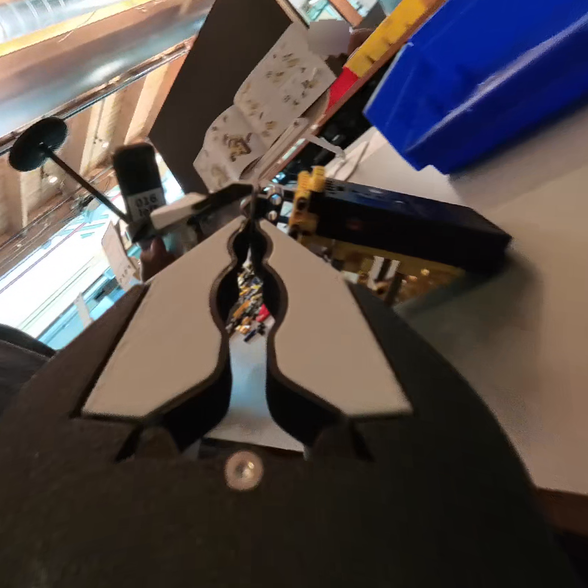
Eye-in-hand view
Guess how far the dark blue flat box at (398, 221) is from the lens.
About 20.1 centimetres
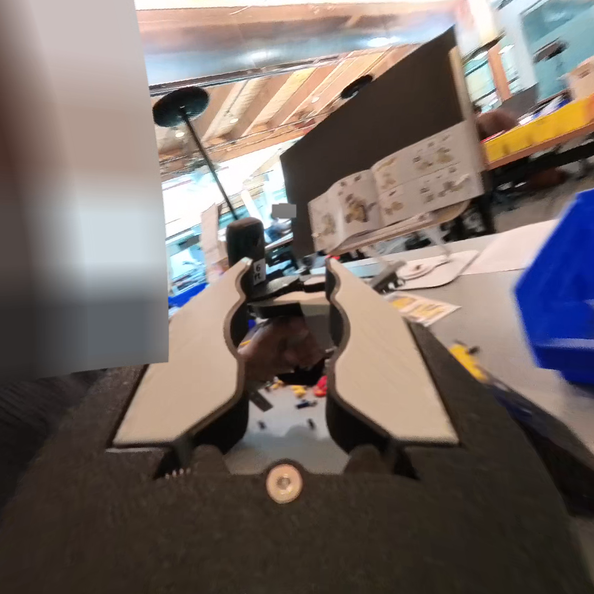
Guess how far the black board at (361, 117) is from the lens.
About 61.8 centimetres
